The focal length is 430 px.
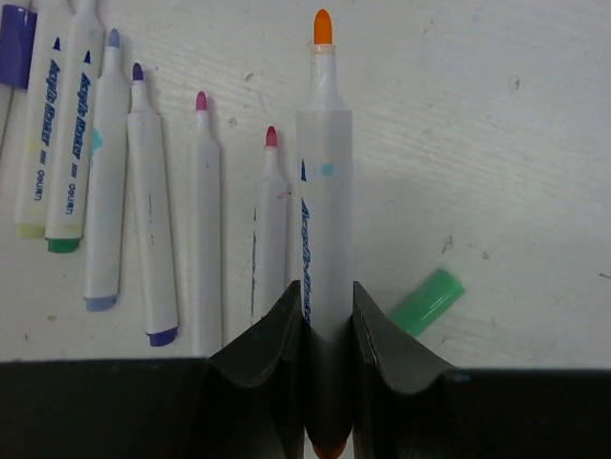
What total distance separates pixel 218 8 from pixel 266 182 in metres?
0.070

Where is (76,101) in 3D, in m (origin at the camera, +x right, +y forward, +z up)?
(-0.090, 0.173, 0.050)

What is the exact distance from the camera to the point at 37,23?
0.172m

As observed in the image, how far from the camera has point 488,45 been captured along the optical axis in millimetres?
155

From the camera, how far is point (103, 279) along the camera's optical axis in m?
0.178

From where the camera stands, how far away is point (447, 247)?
0.165 meters

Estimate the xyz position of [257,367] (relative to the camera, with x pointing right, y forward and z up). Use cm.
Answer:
(-0.8, 7.7, -2.4)

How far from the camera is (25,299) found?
193mm

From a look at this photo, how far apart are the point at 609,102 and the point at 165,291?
185 mm

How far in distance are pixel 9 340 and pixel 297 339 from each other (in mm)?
164

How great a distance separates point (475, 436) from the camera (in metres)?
0.030

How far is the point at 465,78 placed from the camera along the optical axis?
0.517 feet

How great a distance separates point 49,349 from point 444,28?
211 millimetres

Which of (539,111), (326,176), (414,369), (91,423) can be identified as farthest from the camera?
(539,111)

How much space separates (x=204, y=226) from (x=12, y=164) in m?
0.090

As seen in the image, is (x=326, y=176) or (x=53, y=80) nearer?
(x=326, y=176)

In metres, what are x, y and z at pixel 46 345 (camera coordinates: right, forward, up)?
(-0.113, 0.194, -0.050)

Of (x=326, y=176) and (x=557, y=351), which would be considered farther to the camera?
(x=557, y=351)

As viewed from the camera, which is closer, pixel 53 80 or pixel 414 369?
pixel 414 369

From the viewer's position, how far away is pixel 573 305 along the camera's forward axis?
16.0cm

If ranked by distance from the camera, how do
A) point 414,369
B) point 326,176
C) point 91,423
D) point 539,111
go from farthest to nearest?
point 539,111
point 326,176
point 414,369
point 91,423

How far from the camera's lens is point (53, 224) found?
0.177 meters

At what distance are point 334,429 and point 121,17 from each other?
0.560ft
